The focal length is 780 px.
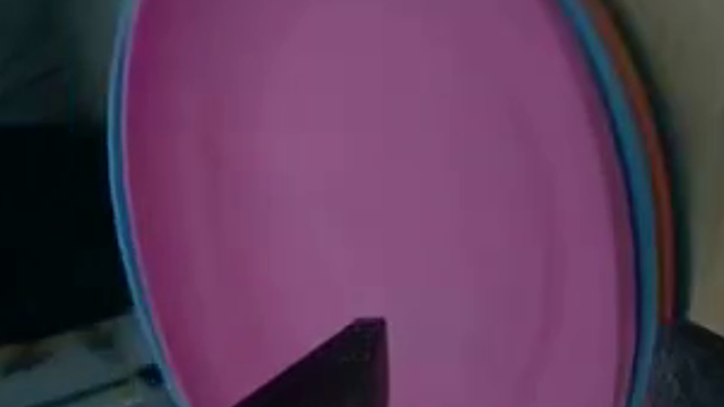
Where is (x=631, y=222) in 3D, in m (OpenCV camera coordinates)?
(0.054, 0.004, 0.152)

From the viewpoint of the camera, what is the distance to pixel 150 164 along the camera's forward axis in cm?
25.3

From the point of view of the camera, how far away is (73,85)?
2.186 metres

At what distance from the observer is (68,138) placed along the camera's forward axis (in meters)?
2.101

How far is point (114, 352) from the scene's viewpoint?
2365mm

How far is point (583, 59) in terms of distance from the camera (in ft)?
0.490

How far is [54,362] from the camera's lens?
2295 millimetres

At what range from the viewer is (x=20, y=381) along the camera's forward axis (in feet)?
7.416

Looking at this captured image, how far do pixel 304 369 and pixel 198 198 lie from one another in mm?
173

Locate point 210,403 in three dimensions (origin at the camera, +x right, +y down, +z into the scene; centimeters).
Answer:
(-4.7, 6.4, 25.4)

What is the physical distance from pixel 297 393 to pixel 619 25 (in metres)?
0.138

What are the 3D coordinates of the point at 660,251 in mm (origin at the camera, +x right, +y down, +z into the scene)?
(62, 10, 154)

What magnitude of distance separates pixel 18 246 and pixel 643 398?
6.588 feet

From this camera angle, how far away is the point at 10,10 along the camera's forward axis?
2287 millimetres

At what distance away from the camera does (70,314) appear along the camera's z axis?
2.058m
